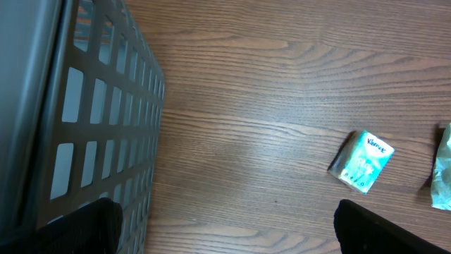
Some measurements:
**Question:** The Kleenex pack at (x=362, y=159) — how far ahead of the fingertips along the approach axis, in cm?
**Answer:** around 18.6 cm

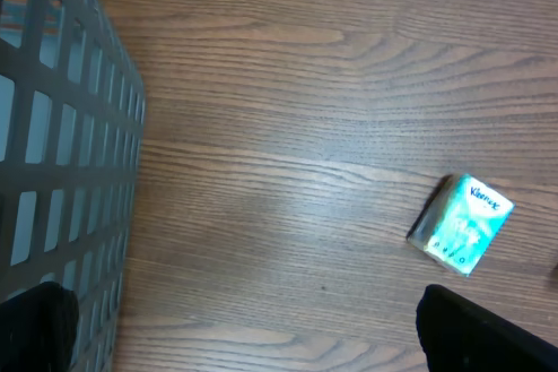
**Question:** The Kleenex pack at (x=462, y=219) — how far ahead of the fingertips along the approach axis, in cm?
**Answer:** around 18.6 cm

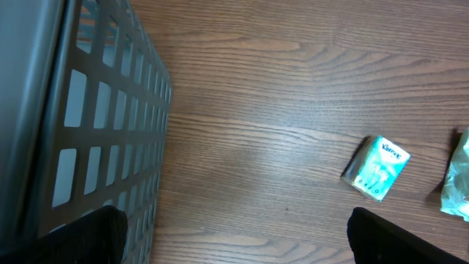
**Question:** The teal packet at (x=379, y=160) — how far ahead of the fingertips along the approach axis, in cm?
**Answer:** around 18.8 cm

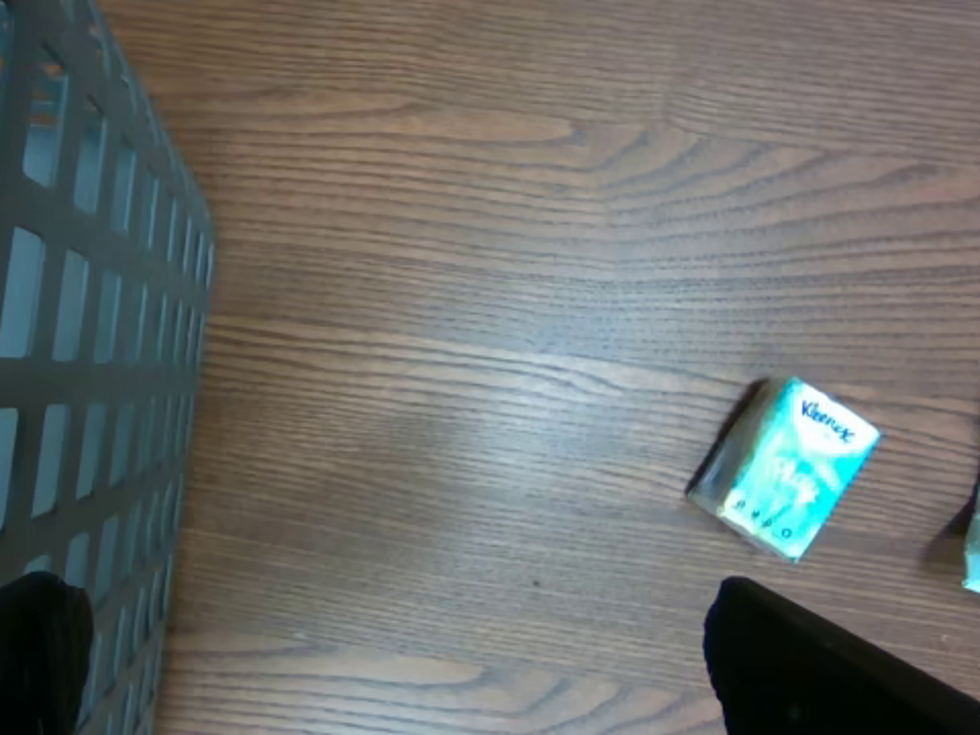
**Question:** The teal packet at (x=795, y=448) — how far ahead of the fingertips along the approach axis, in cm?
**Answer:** around 18.8 cm

